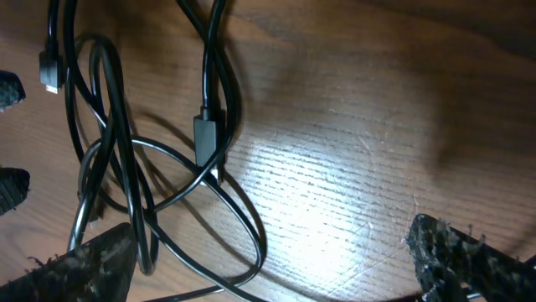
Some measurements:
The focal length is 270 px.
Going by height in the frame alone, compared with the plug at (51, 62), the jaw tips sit lower.
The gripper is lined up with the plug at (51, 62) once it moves 12.7 cm left and 5.2 cm up.
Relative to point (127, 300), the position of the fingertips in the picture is higher.
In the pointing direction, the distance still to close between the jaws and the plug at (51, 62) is 9.3 cm.
